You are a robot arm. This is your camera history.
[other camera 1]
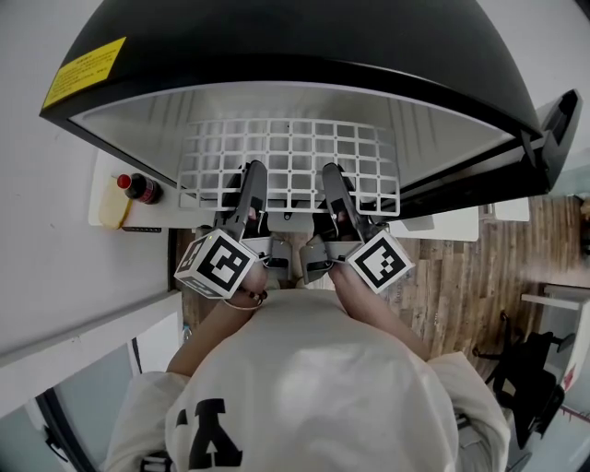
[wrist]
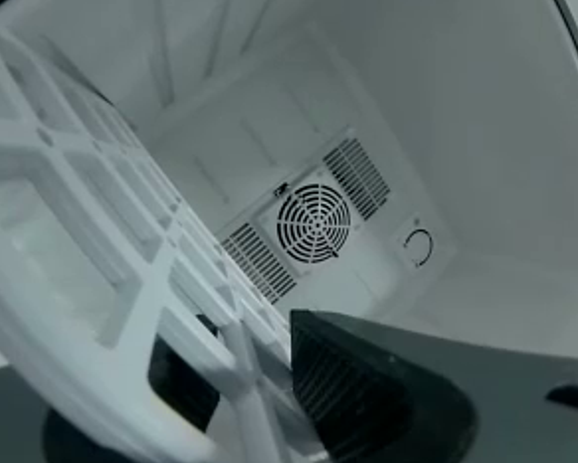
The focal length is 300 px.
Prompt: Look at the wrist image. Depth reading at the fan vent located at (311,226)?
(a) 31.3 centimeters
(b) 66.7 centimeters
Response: a

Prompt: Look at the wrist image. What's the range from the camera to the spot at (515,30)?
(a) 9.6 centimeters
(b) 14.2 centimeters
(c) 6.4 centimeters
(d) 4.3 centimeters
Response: b

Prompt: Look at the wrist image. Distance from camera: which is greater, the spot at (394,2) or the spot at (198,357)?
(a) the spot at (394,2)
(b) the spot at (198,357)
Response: a

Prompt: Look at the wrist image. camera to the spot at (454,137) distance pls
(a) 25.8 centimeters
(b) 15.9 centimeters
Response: a

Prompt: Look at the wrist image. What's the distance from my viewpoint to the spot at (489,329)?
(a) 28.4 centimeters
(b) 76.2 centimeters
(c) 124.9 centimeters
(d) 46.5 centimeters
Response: a

